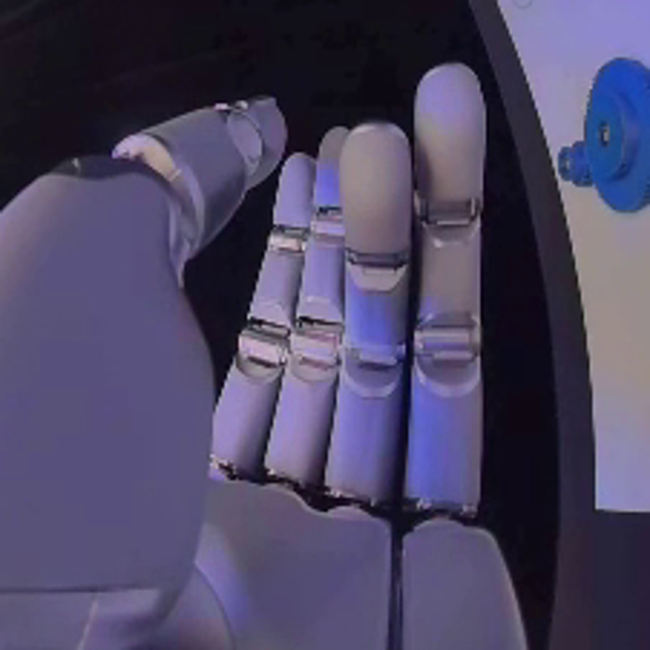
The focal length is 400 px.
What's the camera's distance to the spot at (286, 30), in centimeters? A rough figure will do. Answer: Estimated at 78 centimeters.
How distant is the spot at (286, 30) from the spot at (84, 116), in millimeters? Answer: ~547 millimeters
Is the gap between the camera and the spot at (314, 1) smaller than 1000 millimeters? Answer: yes
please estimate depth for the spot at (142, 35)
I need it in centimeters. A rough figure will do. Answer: About 82 centimeters from the camera.
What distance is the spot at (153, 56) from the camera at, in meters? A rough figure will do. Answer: Approximately 0.81 meters.
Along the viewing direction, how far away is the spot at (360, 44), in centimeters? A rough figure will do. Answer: Somewhere near 76 centimeters.
